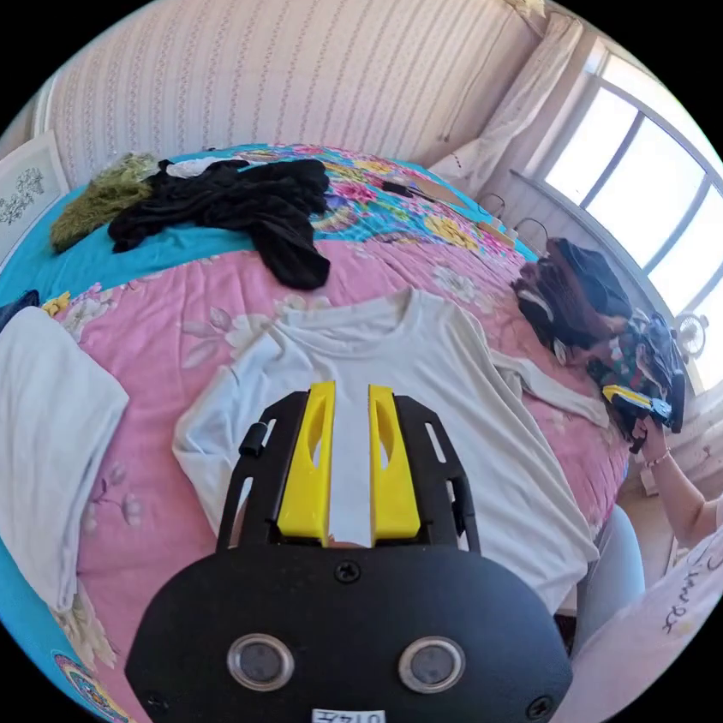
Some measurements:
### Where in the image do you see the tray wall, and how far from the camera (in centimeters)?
not in view

### camera to the spot at <552, 421> longer than camera to the spot at <540, 344>? True or false?
false

### Order the pink flowered bed near <158, 323> and the spot at <490, 552> by distance to the camera: which is closest?
spot at <490, 552>

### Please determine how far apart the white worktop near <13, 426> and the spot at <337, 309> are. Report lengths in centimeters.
no white worktop in this image

